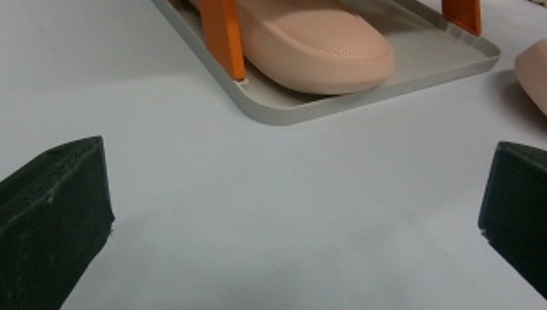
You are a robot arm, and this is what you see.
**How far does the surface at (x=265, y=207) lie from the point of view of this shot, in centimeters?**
16.6

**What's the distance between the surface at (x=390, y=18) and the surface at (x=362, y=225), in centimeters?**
24.2

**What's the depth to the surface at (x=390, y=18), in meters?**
0.343

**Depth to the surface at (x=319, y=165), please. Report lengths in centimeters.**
19.2

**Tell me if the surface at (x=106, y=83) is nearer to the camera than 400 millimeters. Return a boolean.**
True

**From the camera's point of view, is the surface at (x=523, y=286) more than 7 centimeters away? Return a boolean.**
True

